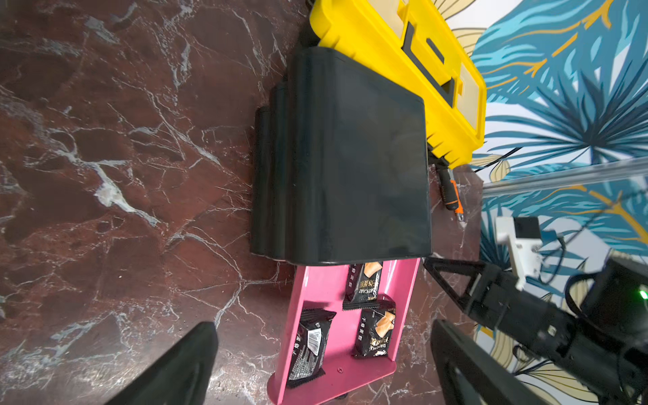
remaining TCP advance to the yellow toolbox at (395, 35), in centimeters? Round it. 29
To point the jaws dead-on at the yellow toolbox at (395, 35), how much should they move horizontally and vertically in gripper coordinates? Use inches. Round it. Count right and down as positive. [+4, -5]
